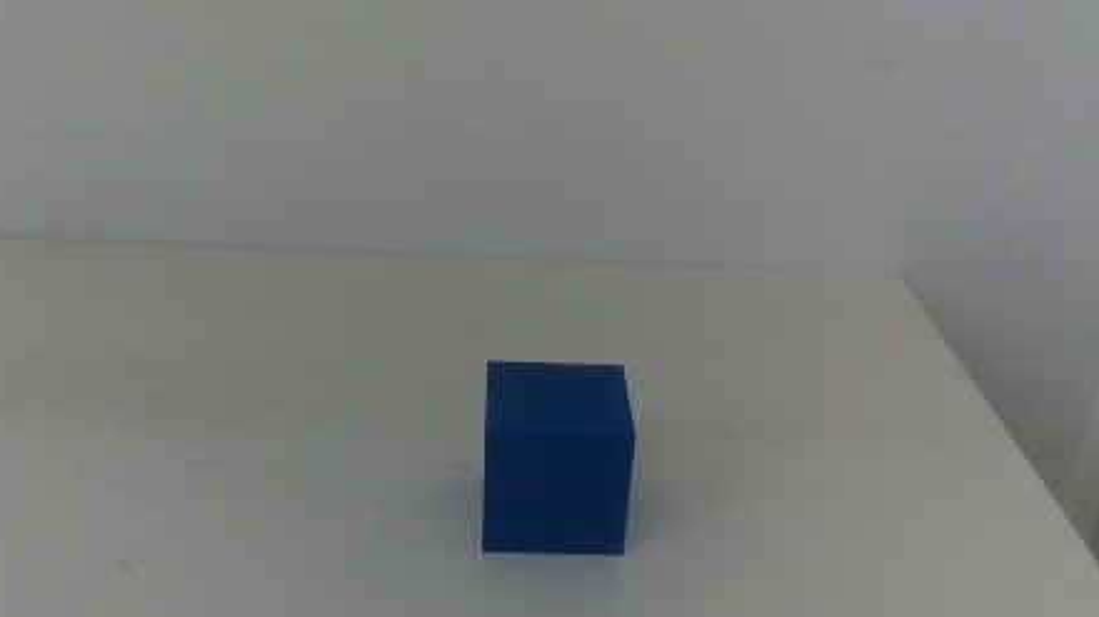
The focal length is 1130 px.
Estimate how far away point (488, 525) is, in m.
0.40
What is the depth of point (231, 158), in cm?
62.3
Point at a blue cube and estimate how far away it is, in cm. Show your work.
Pixel: (563, 435)
Opposite edges: (557, 553), (562, 363)
Span in the image = sqrt((562 - 557)**2 + (553 - 363)**2) = 190 px
Physical span ~ 6.9 cm
Distance = focal length * physical span / span in the image = 1130 * 6.9 / 190 = 41.0 cm
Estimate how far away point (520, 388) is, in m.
0.40
